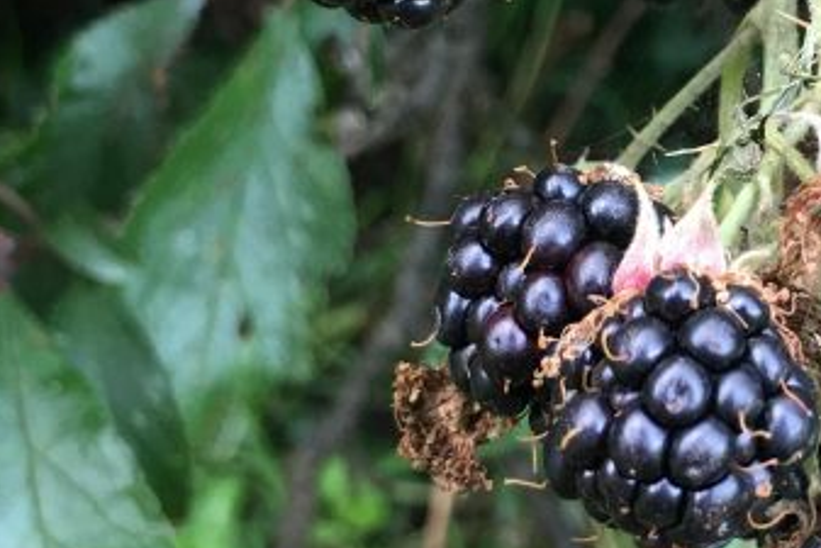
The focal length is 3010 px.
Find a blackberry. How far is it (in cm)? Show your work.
Location: (680, 415)
Endpoints: (563, 495), (783, 339)
Apparent size = √((783 − 563)² + (495 − 339)²) = 270 px
Physical size ≈ 2.0 cm
Depth = focal length × physical size ÷ apparent size = 3010 × 2.0 ÷ 270 = 22.3 cm
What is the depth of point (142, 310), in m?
0.35
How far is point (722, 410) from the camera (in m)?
0.22
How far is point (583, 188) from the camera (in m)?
0.24
